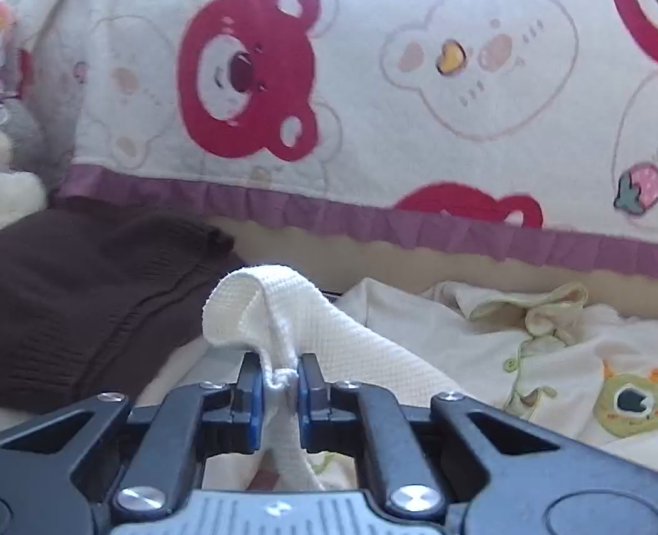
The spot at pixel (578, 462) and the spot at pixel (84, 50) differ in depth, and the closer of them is the spot at pixel (578, 462).
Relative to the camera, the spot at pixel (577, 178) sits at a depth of 508 mm.
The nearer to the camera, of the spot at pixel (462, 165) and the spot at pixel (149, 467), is the spot at pixel (149, 467).
